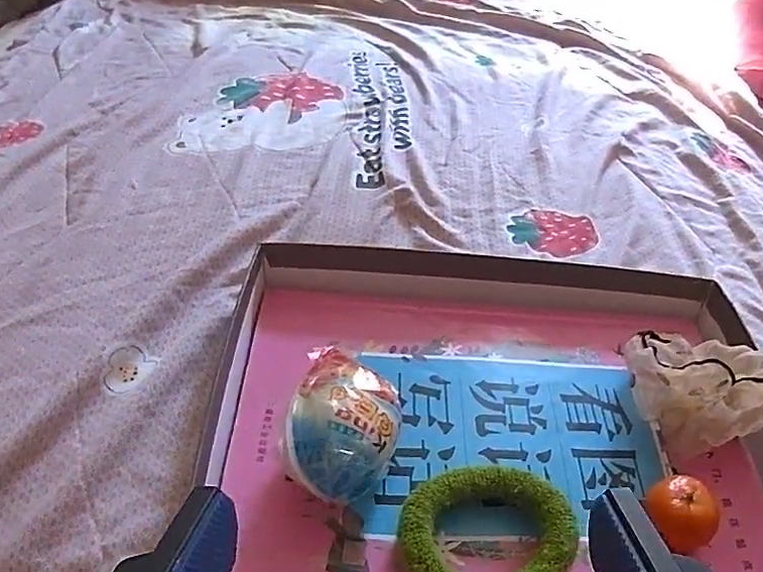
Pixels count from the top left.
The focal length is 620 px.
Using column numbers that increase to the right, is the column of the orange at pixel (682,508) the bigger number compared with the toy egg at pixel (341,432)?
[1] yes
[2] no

[1]

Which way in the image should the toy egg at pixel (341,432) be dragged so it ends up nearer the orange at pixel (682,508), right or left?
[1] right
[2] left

[1]

